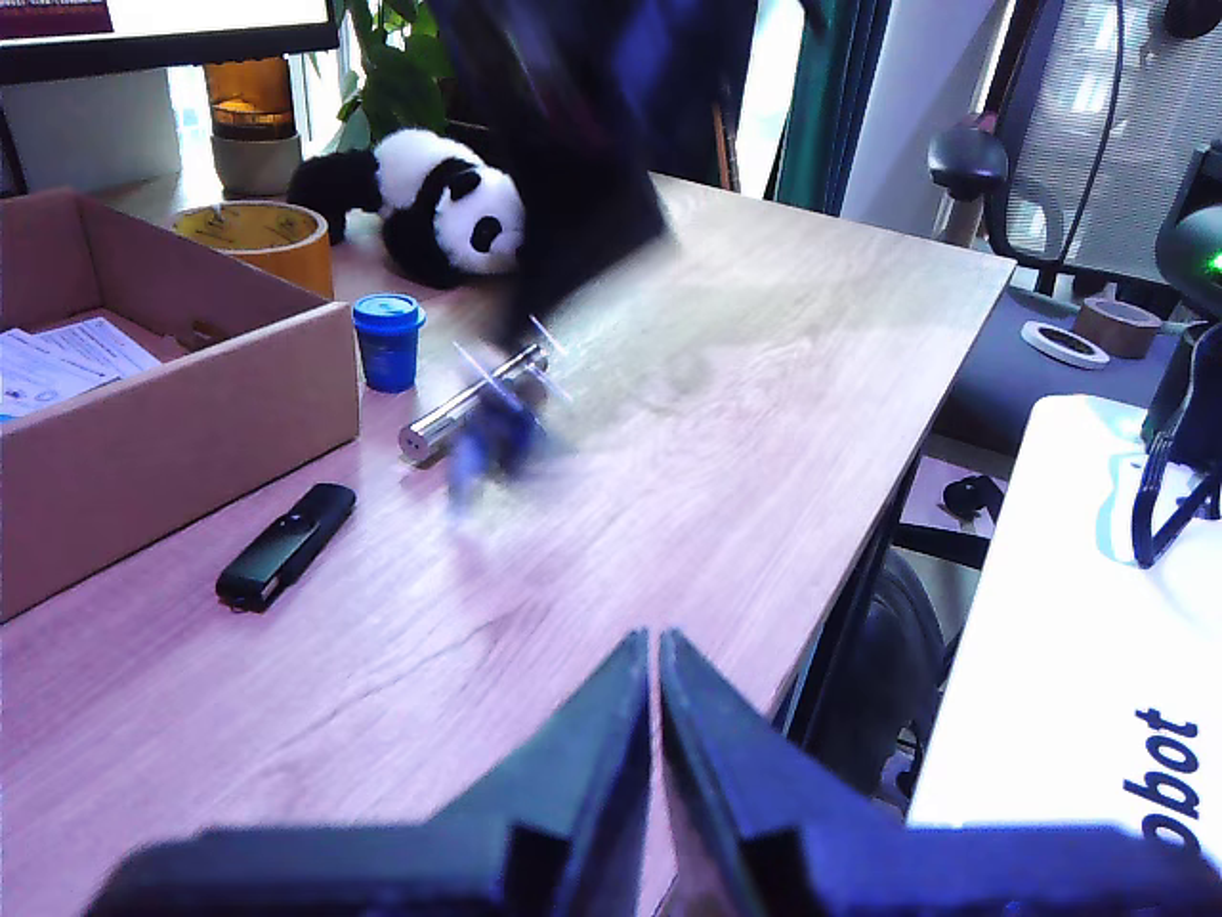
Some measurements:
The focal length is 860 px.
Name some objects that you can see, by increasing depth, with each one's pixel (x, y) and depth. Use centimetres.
1. black usb flash drive: [294, 539], 32.4 cm
2. brown cardboard box: [260, 381], 33.9 cm
3. silver metal cylinder: [426, 436], 38.2 cm
4. white paper: [33, 377], 41.2 cm
5. blue cup with lid: [386, 325], 42.0 cm
6. white paper: [98, 341], 44.6 cm
7. yellow tape roll: [289, 241], 51.9 cm
8. panda plush toy: [449, 216], 54.6 cm
9. amber glass jar: [249, 100], 64.9 cm
10. green potted plant: [405, 67], 71.0 cm

